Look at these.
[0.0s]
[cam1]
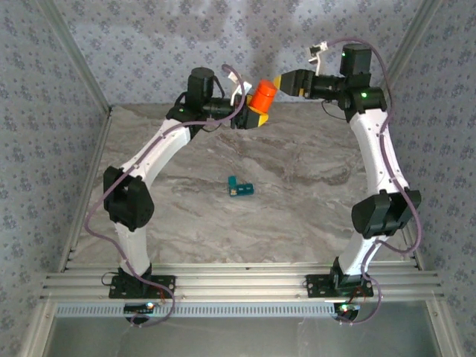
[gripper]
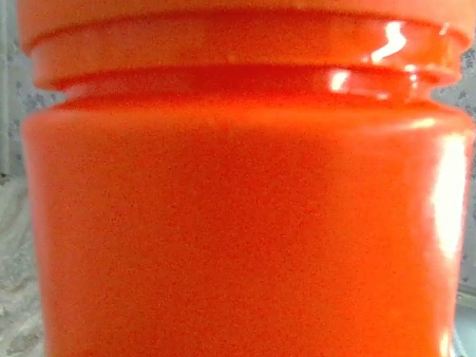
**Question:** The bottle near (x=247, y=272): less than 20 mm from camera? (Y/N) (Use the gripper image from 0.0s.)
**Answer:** N.

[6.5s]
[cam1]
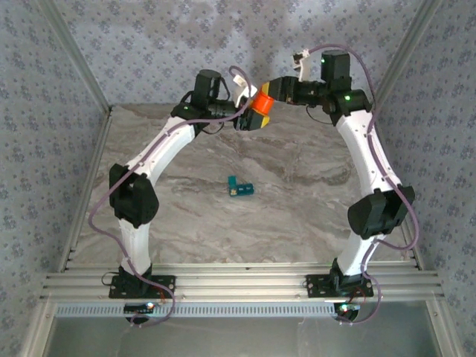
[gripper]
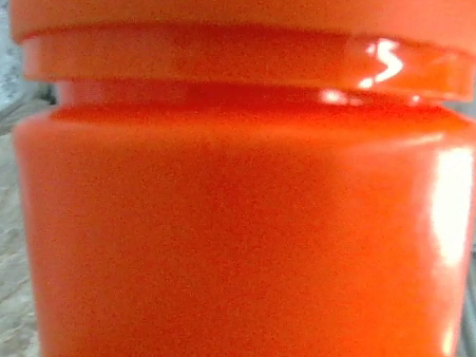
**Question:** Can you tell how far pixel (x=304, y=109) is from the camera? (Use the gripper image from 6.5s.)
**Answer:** 47 mm.

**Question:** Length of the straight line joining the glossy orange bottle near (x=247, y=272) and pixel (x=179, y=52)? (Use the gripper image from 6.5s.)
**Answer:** 25 mm.

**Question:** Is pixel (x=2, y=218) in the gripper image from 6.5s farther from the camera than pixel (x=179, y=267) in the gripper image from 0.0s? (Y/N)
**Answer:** Y.

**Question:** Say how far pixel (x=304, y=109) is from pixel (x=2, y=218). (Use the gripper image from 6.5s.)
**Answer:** 506 mm.

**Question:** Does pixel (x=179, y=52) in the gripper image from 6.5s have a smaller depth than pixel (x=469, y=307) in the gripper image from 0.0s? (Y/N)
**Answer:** Y.

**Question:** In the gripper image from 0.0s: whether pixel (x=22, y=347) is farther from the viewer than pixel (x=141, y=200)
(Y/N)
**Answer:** Y.

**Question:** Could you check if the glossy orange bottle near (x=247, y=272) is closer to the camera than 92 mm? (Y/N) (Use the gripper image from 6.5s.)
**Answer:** Y.

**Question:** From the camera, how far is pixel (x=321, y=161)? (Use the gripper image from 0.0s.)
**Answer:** 44 mm.

